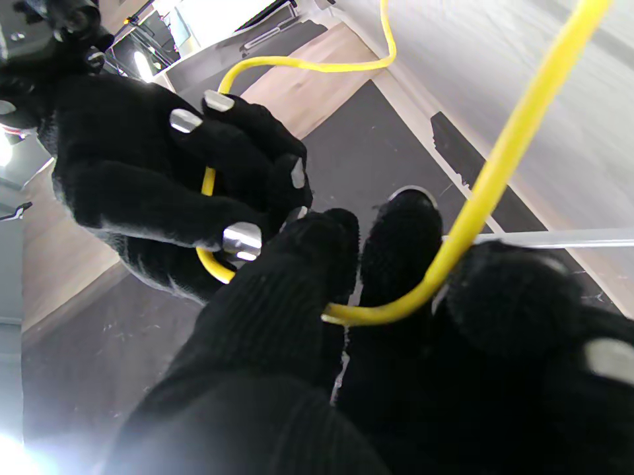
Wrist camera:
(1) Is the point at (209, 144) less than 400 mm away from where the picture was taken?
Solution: yes
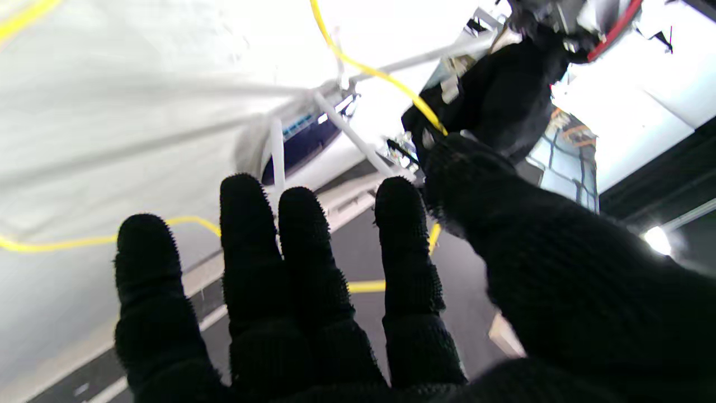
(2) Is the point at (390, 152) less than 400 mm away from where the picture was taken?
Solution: no
